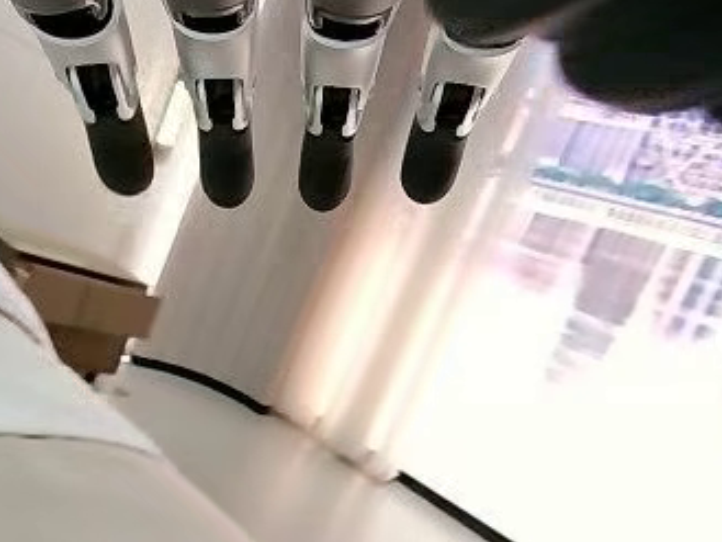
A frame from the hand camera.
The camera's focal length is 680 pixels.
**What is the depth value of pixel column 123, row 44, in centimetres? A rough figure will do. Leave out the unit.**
14

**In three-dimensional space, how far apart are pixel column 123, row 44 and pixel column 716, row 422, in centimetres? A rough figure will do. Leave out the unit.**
192

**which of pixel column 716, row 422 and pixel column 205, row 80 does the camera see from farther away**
pixel column 716, row 422

